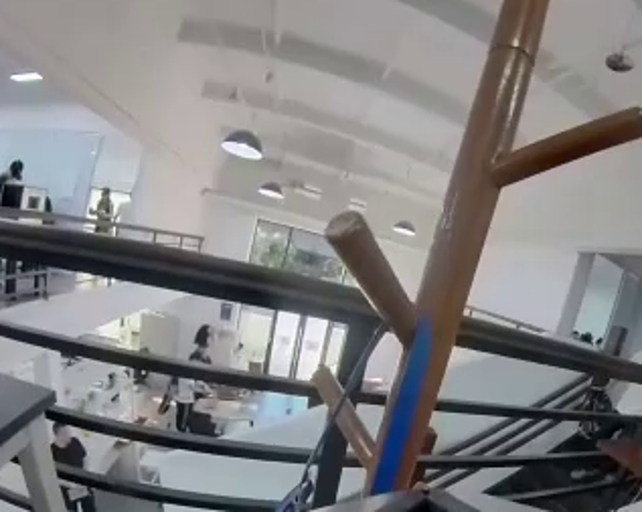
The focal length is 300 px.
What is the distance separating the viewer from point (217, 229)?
6.85 meters

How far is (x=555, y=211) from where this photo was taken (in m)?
3.67

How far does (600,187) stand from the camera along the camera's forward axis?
116.00 inches

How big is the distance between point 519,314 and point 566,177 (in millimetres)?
2249

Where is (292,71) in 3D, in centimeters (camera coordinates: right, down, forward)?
(-51.5, -262.6, 443.7)

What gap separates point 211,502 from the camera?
0.61 metres

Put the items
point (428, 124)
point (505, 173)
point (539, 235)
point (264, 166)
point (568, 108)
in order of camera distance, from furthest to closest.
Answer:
point (264, 166)
point (428, 124)
point (539, 235)
point (568, 108)
point (505, 173)

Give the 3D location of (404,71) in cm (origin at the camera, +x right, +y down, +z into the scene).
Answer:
(90.9, -243.5, 380.3)

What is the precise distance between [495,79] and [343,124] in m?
5.53

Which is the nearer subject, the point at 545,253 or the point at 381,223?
the point at 545,253

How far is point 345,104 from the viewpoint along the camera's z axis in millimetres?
4837

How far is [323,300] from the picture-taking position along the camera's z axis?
0.61 metres

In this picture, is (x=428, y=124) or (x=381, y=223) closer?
(x=428, y=124)

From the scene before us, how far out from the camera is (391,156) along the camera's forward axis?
573.1 centimetres

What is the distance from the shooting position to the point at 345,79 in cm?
427.8

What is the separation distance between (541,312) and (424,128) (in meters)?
3.41

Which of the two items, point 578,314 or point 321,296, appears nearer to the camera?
point 321,296

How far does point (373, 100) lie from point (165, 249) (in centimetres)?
464.6

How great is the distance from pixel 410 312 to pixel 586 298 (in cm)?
487.7

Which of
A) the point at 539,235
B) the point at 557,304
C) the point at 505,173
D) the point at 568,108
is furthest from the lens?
the point at 539,235

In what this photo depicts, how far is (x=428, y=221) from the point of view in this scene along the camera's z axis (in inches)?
265.12

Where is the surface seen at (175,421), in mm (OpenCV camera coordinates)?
(-2289, 2252, 4140)

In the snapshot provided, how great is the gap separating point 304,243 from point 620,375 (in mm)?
6395
